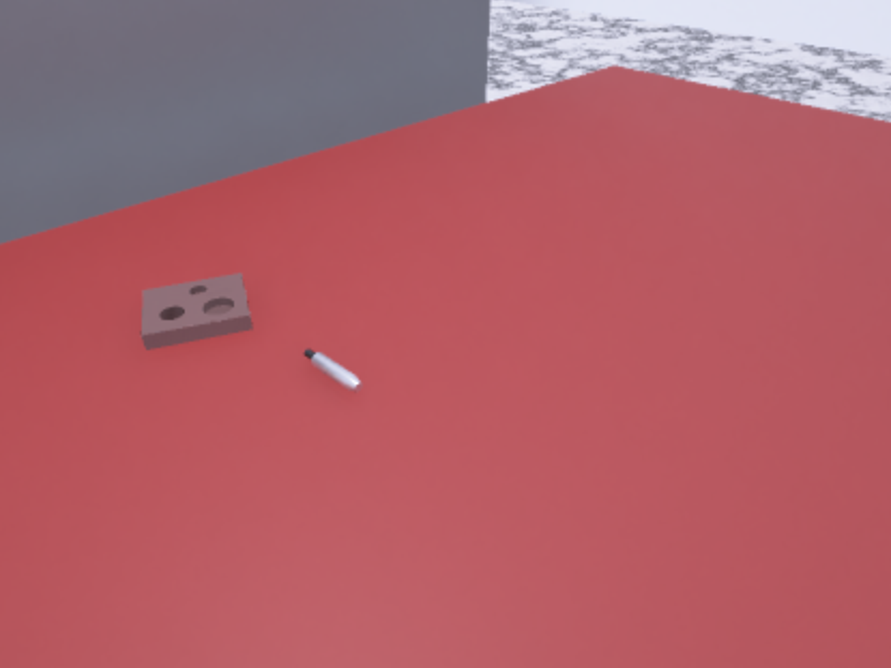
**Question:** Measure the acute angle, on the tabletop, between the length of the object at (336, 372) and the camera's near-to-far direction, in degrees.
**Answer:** 48 degrees

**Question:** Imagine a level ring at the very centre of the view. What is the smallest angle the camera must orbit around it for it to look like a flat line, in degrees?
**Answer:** 36 degrees

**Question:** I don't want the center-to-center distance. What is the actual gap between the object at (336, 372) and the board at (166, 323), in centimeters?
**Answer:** 5 centimetres

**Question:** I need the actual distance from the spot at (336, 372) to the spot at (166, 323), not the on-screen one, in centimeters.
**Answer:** 13 centimetres

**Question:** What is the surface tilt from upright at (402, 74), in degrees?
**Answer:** 0 degrees

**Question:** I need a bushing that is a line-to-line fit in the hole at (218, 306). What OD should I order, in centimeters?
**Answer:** 2 centimetres

